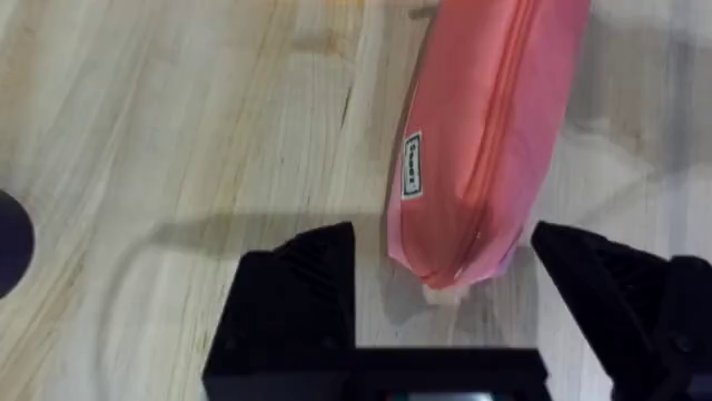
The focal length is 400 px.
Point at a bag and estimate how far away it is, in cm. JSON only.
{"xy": [488, 133], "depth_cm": 18.7}
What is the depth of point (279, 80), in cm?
27.7
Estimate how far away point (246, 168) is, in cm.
26.5
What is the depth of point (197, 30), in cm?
27.8
